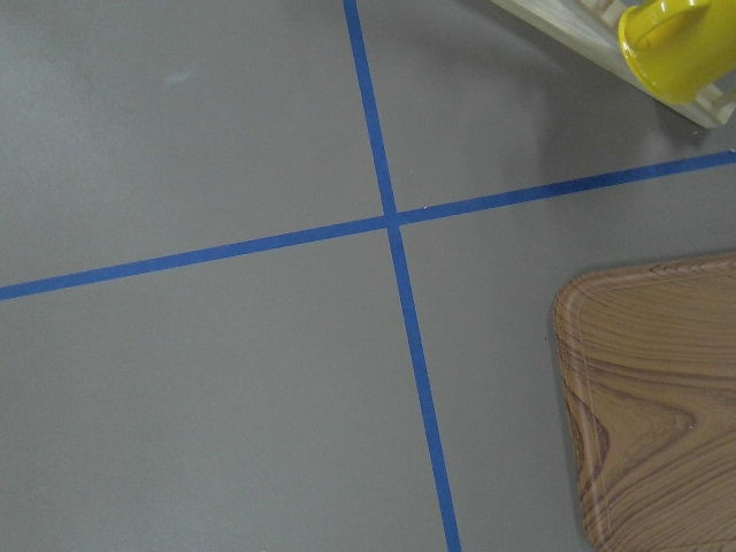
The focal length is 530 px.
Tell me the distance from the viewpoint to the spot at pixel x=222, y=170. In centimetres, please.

41.4 cm

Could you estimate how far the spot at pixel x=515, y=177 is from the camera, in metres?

0.408 m

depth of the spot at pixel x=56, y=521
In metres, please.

0.410 m

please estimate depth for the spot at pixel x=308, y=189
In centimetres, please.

41.2 cm

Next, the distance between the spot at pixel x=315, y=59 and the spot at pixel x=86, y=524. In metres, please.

0.401 m

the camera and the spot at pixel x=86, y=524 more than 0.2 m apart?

yep

